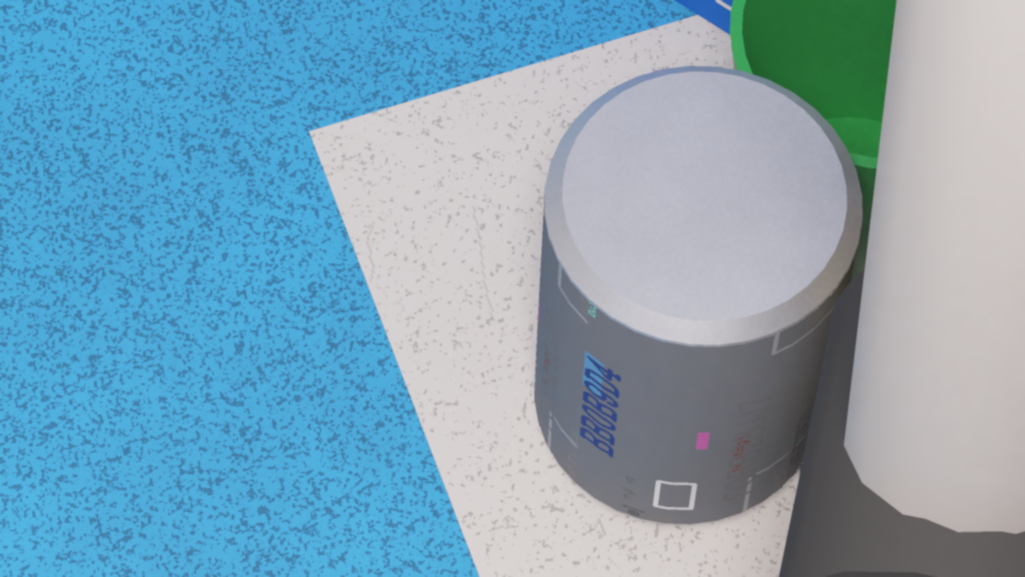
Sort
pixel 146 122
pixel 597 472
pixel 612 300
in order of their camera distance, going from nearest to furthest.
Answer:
1. pixel 612 300
2. pixel 597 472
3. pixel 146 122

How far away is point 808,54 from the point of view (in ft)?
3.066

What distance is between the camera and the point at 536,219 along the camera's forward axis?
3.119 feet

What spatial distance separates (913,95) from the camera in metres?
0.577

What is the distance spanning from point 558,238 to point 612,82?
0.152 m

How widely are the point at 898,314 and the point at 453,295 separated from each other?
0.313m

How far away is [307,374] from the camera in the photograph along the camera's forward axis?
3.048 feet

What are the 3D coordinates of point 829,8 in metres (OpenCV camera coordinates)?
(0.081, -0.072, 0.923)

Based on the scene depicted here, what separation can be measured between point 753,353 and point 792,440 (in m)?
0.068

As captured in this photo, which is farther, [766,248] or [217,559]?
[217,559]

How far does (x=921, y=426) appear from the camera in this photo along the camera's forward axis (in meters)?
0.664

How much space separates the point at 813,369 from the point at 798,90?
0.113 meters

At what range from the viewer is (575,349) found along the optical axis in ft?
2.785

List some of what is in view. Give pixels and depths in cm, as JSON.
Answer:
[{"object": "can", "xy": [689, 290], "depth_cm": 81.7}]

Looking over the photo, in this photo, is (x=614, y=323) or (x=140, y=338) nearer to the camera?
(x=614, y=323)

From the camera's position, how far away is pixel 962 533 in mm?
695

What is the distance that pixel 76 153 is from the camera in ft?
3.144

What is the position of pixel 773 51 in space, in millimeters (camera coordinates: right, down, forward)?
(67, -61, 920)
